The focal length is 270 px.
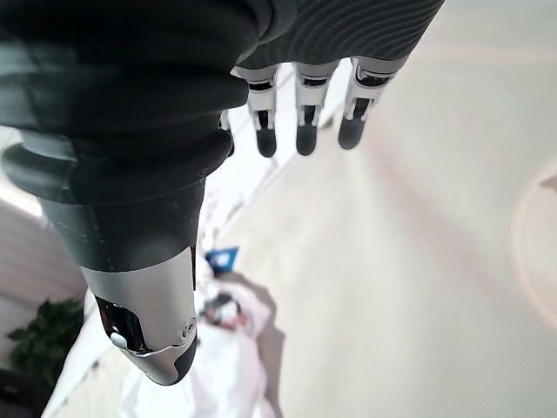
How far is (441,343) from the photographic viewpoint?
0.703 feet

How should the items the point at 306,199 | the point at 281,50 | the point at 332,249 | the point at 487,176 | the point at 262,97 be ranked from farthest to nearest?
the point at 306,199
the point at 332,249
the point at 487,176
the point at 262,97
the point at 281,50

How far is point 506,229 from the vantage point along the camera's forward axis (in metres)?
0.220

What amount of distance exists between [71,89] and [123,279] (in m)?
0.041

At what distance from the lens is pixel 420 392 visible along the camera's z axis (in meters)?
0.211

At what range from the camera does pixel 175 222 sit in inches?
2.46

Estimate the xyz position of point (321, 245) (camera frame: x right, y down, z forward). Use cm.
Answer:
(6.6, 3.0, 33.5)

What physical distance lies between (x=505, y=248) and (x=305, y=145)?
18.3 cm

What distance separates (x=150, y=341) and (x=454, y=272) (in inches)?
9.53

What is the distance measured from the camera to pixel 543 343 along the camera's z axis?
184 mm

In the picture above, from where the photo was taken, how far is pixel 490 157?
0.256 meters

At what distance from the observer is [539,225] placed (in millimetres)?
208

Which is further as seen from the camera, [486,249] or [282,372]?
[282,372]

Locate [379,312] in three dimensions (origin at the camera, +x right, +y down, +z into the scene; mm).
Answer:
(101, 84, 251)

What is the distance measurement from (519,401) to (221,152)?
257mm

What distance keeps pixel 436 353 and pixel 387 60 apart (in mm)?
215

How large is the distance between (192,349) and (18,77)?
8.3 centimetres

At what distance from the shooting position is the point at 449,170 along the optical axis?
27.7cm

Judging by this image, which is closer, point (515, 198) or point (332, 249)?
point (515, 198)

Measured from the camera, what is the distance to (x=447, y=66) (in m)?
0.352

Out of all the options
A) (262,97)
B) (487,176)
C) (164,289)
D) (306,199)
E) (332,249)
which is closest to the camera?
(164,289)

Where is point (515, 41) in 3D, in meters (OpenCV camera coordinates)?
(0.275, -0.199, 0.300)

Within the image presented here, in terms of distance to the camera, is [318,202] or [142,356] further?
[318,202]
